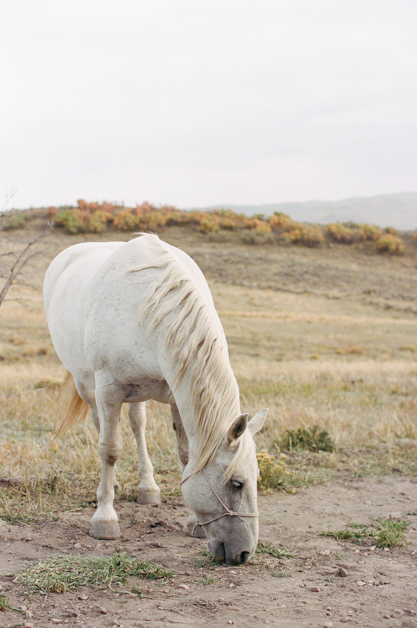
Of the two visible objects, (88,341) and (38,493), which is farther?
(38,493)

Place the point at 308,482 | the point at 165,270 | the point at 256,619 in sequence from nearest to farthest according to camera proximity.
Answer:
1. the point at 256,619
2. the point at 165,270
3. the point at 308,482

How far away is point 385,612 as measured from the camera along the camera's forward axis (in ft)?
10.1

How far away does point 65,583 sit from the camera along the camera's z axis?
325 centimetres

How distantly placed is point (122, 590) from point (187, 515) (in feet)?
4.95

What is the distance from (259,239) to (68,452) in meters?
43.8

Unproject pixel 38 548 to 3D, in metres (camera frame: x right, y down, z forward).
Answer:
(-1.23, 1.68, 3.81)

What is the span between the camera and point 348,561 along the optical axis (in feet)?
12.5

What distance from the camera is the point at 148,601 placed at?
310cm

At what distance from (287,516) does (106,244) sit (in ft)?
10.2

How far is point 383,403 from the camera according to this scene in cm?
949

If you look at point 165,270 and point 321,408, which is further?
point 321,408

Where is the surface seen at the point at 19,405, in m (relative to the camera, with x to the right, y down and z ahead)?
(-2.97, 1.44, 8.34)

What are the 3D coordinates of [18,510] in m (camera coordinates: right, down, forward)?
(-1.60, 1.65, 4.46)

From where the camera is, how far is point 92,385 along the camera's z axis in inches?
183

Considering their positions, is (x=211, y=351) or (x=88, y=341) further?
(x=88, y=341)

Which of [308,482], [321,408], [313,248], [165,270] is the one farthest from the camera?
[313,248]

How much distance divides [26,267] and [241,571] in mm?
31442

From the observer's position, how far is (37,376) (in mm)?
11562

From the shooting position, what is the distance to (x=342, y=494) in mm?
5336

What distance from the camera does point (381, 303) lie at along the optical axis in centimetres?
3684

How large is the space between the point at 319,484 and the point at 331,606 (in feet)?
8.30

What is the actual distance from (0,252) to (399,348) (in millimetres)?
20285
